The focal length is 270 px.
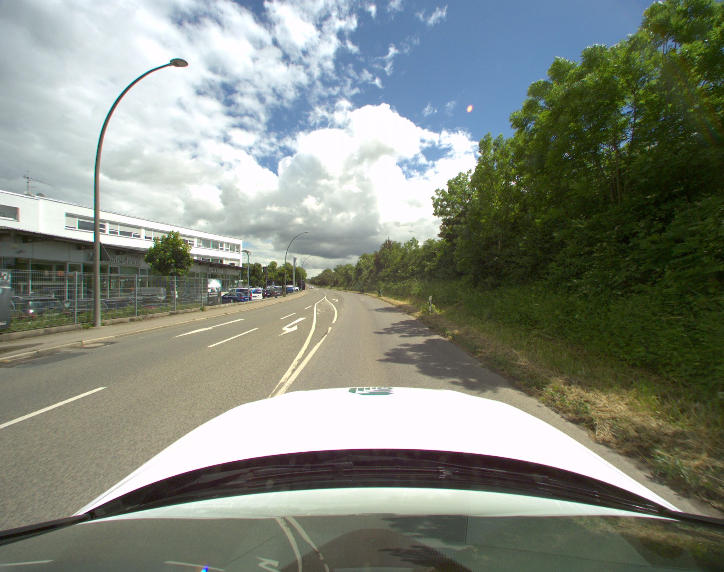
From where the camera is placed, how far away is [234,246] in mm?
53836

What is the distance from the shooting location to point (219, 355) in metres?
6.20

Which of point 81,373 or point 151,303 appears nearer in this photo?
point 81,373

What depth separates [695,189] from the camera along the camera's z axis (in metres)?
5.21

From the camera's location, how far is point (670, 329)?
4147 mm

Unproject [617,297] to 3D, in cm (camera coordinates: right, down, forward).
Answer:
(525, 27, 567)

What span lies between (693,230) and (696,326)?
164 centimetres

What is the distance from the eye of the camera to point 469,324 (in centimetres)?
910

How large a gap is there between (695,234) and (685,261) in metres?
0.48

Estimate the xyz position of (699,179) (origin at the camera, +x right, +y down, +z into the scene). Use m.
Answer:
(6.15, -1.92, 5.01)

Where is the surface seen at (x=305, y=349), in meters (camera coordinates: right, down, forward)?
(-1.51, 1.57, 6.65)

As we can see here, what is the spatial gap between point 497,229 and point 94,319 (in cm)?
1608

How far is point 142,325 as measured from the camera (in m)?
11.2

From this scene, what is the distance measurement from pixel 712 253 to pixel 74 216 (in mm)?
48327

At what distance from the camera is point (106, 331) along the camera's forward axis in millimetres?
9667

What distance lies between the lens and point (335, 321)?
39.0 ft

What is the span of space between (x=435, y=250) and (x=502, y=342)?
18537 mm

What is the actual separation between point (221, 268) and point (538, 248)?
4835cm

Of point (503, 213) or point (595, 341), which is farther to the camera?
point (503, 213)

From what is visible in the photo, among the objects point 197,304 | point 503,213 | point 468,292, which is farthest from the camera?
point 197,304

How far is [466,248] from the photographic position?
12.3 m

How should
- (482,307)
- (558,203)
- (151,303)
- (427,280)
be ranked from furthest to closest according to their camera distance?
1. (427,280)
2. (151,303)
3. (482,307)
4. (558,203)

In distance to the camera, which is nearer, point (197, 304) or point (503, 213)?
point (503, 213)
